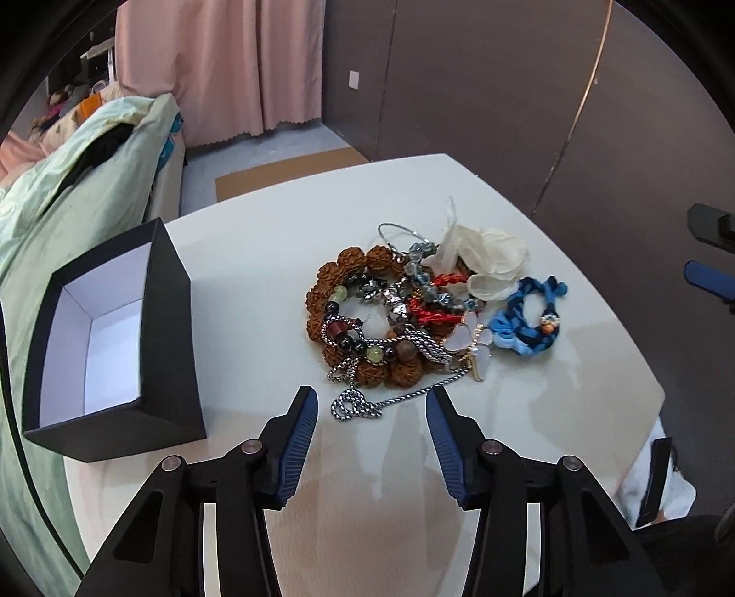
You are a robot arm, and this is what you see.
- Camera distance of the white fabric flower at pixel (492, 257)? Roughly is fine. Don't use digits.
- seventeen centimetres
- In this picture, how far from the camera is the white table at pixel (257, 257)? Roughly is fine. Don't use digits.
- eighteen centimetres
- Find the distance between the point at (585, 343) and the white table at pixel (257, 257). Roughly is fine. Don't use digits.
- twenty-four centimetres
- Tell me which of the point at (583, 318) and the point at (139, 415) is more distant from the lens.
- the point at (583, 318)
- Which of the point at (196, 306) and the point at (422, 233) is at the front, depth-wise?
- the point at (196, 306)
